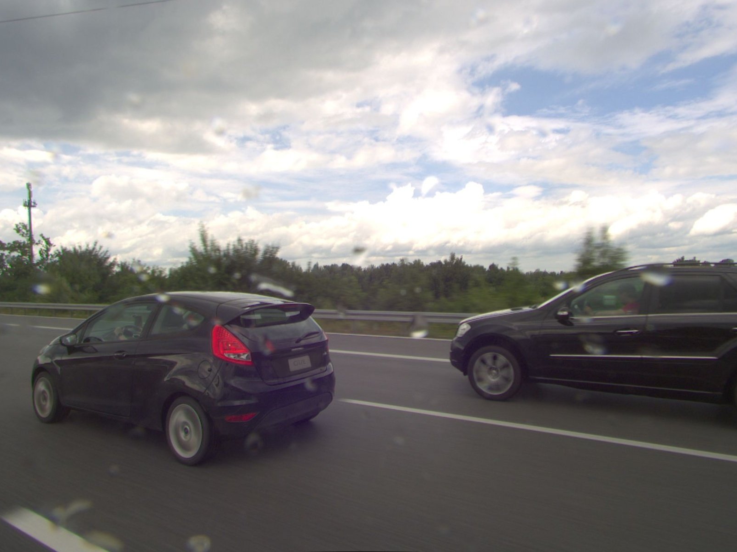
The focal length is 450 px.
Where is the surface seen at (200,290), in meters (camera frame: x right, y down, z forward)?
(-10.08, 0.86, 26.86)

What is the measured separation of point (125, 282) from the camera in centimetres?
3551

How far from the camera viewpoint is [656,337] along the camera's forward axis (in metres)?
5.18

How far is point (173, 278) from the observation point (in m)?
31.0

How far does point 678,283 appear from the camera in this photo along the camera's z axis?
528 cm

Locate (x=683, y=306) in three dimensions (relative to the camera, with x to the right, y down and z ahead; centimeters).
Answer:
(352, 33, 512)

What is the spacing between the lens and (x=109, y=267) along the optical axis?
3987cm

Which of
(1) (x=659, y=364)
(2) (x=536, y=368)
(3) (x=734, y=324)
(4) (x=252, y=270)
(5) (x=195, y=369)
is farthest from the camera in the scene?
(4) (x=252, y=270)

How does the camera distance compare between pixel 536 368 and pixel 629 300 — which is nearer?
pixel 629 300

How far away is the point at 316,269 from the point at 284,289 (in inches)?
95.5

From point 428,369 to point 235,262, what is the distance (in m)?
20.2

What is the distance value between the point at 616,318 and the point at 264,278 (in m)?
23.4

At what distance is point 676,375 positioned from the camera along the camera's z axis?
500 centimetres

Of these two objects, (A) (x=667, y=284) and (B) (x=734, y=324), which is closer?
(B) (x=734, y=324)

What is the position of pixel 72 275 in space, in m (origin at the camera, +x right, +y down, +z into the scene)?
(-23.25, -0.02, 35.00)

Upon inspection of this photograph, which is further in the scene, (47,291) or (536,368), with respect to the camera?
(47,291)

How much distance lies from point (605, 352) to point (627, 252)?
1514 cm

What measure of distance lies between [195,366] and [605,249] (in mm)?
17521

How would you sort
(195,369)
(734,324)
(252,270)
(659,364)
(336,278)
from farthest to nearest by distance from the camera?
(336,278) → (252,270) → (659,364) → (734,324) → (195,369)

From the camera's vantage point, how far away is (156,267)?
34707 mm

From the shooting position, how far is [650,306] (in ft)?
18.1

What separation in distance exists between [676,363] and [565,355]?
113 centimetres

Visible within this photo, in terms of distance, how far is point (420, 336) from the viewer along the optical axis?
1514 cm
